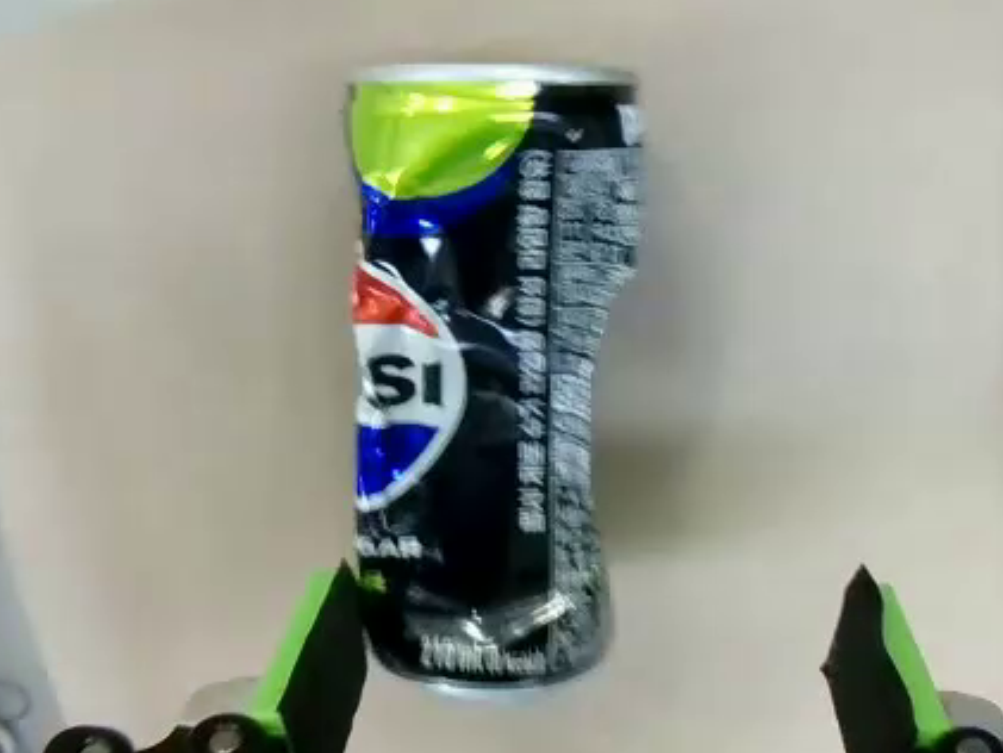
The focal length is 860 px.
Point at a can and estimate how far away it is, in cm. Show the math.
Position in the image: (480, 377)
Edges: (495, 65), (495, 687)
Span in pixels = 687 - 65 = 622 px
True span ≈ 10.3 cm
Depth = focal length · true span / span in pixels = 860 · 10.3 / 622 = 14.2 cm
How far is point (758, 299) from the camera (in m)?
0.184
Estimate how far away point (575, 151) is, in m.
0.133
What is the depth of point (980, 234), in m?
0.190
